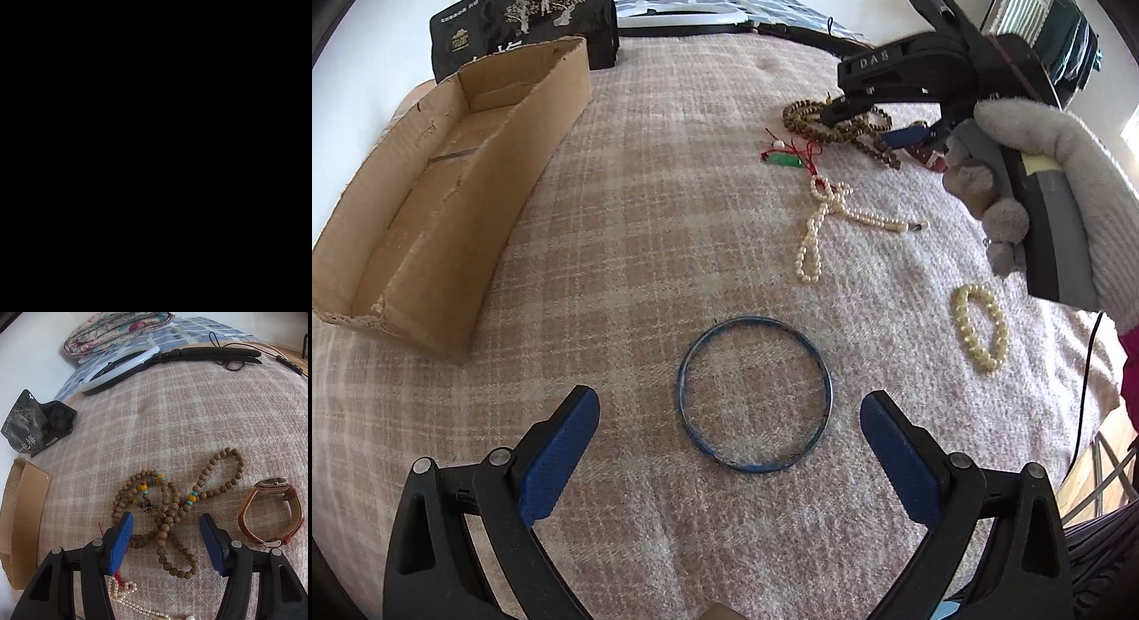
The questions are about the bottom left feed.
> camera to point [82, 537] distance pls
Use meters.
about 0.149 meters
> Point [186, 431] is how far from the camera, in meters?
about 0.159 meters
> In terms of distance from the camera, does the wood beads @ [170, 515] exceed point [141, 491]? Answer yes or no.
no
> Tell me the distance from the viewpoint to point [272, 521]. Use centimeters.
about 8.8 centimeters
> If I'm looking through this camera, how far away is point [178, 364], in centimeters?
about 24.1 centimeters
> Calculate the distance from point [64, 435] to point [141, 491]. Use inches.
about 9.5 inches
